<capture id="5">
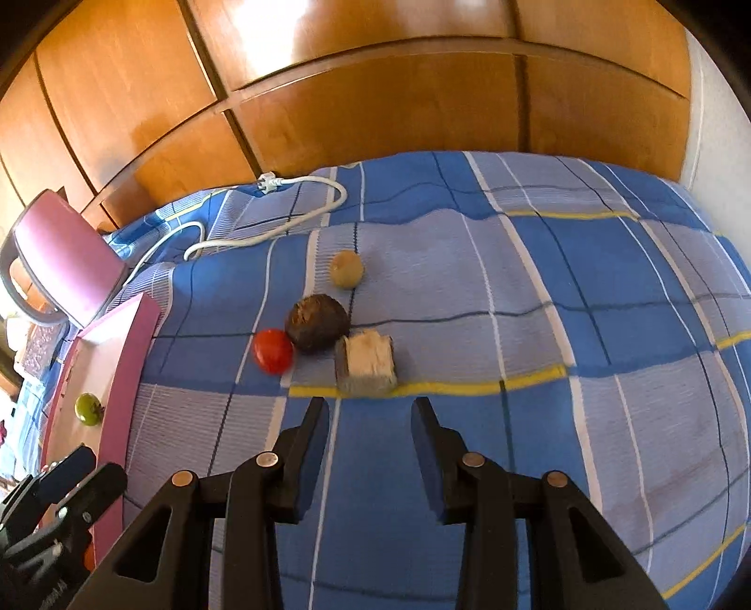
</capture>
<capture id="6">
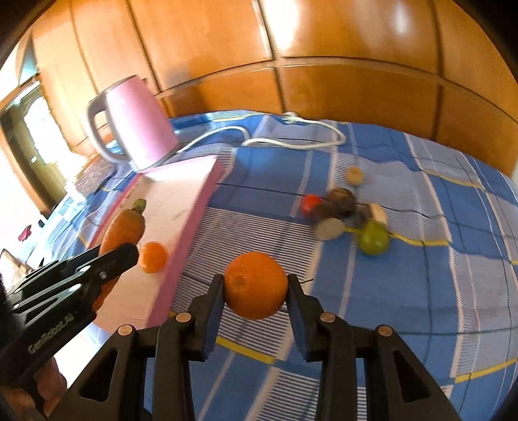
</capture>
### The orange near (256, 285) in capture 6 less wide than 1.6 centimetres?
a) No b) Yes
a)

